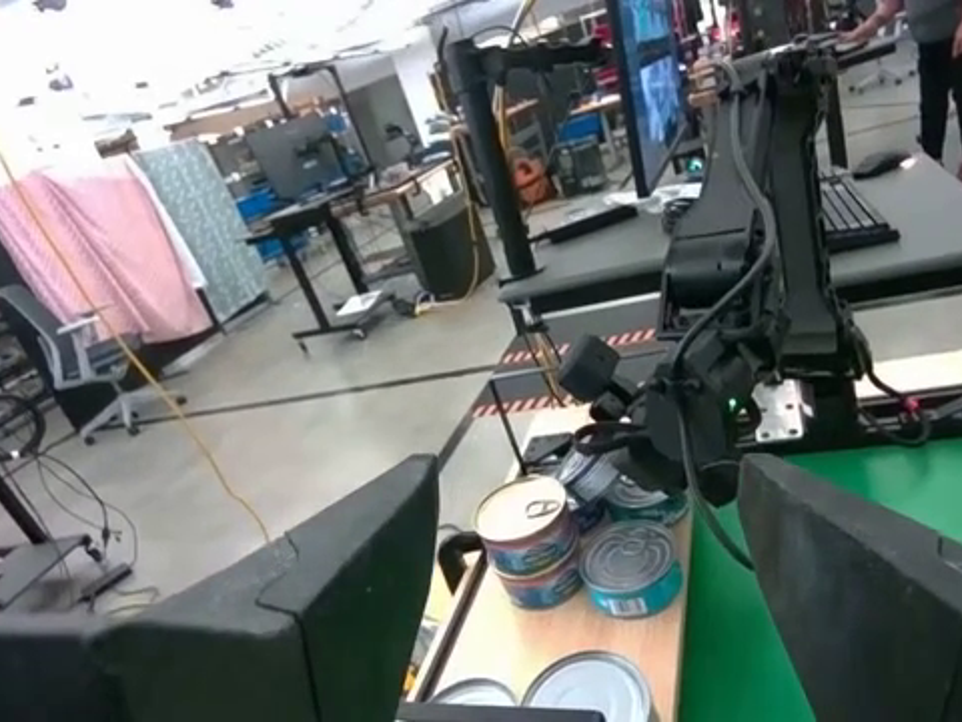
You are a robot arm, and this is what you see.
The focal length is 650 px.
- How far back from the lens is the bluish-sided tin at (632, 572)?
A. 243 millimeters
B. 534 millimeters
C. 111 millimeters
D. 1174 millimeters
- B.
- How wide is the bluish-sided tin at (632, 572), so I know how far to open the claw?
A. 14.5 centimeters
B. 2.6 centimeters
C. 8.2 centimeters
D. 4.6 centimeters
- C.
